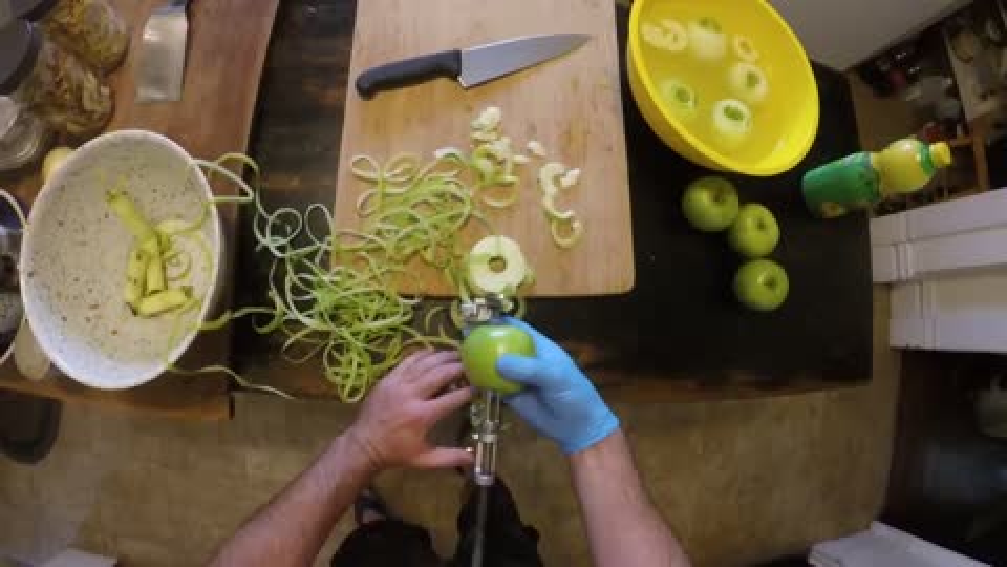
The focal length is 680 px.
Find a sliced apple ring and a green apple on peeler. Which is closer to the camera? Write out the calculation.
Sliced apple ring: at (498, 267), depth: about 76.6 cm
Green apple on peeler: at (489, 353), depth: about 69.6 cm
Compare the depths: 69.6 < 76.6
Closer to the camera: green apple on peeler
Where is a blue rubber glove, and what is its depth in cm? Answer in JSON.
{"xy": [556, 395], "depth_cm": 73.3}
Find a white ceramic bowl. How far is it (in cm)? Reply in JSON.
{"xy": [99, 259], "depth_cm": 81.7}
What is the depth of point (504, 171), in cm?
78.8
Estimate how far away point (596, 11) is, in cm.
82.4
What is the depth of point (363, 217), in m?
0.793
